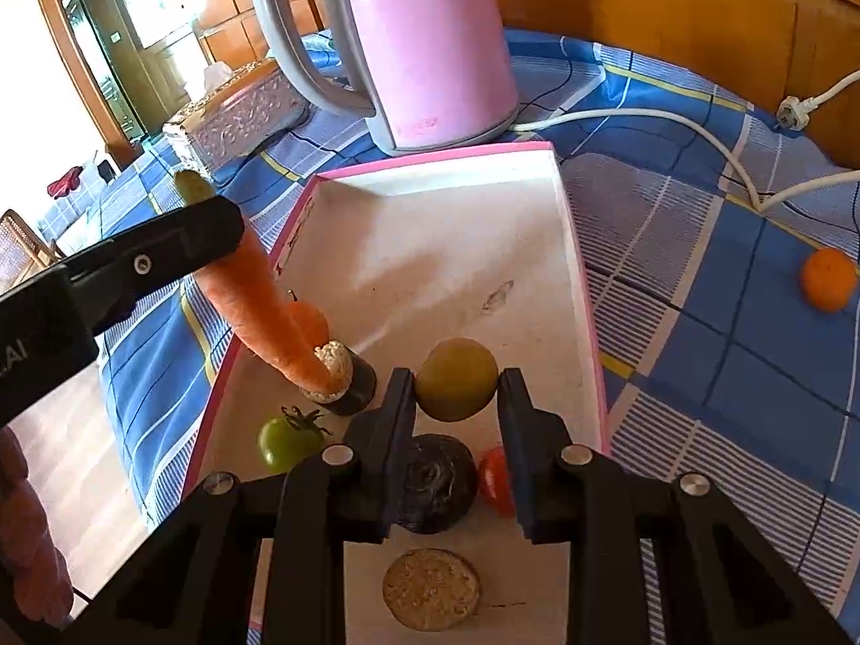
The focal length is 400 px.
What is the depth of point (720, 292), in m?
0.194
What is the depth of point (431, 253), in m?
0.249
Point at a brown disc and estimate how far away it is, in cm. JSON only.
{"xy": [432, 589], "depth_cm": 10.5}
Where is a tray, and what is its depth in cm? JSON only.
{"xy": [549, 223], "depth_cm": 24.4}
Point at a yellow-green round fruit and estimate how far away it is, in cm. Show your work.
Pixel: (457, 380)
Edges: (431, 418), (482, 344)
Size in pixels = sqrt((482 - 431)**2 + (418 - 344)**2) = 90 px
Real size ~ 2.7 cm
Depth = focal length * real size / size in pixels = 400 * 2.7 / 90 = 12.0 cm
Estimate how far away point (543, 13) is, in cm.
37.4
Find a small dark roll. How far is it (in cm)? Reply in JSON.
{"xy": [345, 382], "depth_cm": 17.2}
